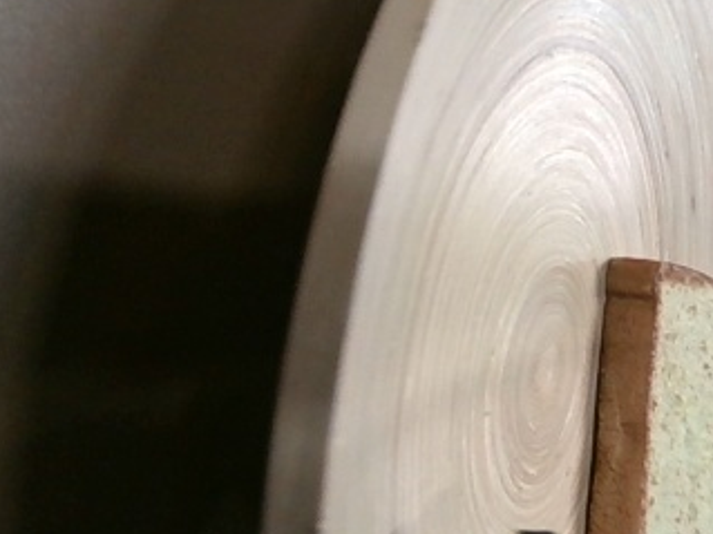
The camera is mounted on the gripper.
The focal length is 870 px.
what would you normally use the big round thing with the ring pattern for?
holding or serving food
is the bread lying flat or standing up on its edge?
i can't tell for sure, since it's cut off by the edge of the photo.
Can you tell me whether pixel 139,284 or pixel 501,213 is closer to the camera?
pixel 139,284
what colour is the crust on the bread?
brown
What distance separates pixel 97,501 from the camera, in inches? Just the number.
5.2
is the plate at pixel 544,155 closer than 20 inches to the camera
Yes
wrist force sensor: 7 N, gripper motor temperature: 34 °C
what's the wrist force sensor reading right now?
the wrist force sensor reads 7 N.
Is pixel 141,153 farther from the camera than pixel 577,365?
No
